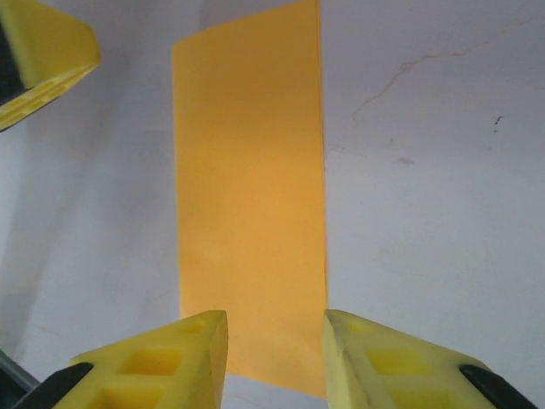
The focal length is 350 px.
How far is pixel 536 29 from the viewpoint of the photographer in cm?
12.2

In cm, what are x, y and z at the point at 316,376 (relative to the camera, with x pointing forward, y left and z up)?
(16.9, -2.2, -8.5)

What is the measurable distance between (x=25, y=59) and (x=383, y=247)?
159mm

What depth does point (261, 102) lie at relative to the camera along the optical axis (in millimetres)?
185

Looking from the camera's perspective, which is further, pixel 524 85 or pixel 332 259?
pixel 332 259

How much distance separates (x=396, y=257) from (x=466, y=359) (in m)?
0.084

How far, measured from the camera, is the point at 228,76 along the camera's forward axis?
198mm

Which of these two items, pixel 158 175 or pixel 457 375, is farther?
pixel 158 175

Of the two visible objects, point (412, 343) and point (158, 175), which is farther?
point (158, 175)

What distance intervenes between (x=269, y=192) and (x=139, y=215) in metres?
0.111

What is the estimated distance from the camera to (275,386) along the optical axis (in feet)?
0.598

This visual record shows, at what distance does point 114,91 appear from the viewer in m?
0.259

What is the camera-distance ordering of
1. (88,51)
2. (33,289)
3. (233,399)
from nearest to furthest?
(88,51) → (233,399) → (33,289)

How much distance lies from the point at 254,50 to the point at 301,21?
3.0 cm

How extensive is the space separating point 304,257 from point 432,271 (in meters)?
0.059

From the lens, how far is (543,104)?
0.121 m

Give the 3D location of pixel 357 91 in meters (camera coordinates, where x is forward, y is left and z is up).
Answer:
(0.157, -0.039, 0.051)

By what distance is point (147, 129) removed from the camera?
0.238m

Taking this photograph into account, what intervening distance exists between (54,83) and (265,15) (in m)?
0.109

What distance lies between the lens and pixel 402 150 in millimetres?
147

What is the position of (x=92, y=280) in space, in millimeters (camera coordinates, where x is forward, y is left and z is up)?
(277, 146, -62)

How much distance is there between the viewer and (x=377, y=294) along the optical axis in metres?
0.153

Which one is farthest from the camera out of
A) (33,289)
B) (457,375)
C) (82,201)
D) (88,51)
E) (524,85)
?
(33,289)
